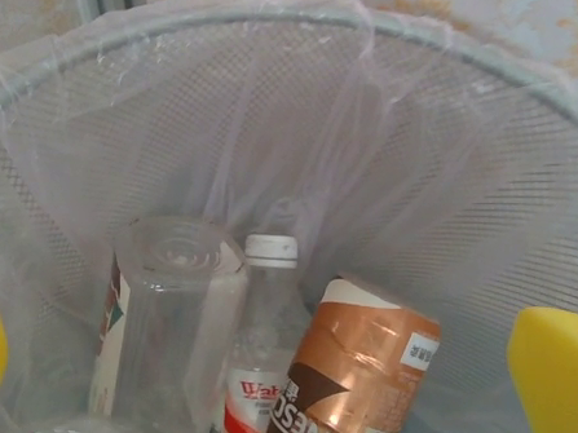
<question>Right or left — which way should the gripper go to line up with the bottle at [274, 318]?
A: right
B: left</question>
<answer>A</answer>
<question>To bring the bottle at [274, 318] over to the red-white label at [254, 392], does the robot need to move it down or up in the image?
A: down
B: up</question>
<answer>A</answer>
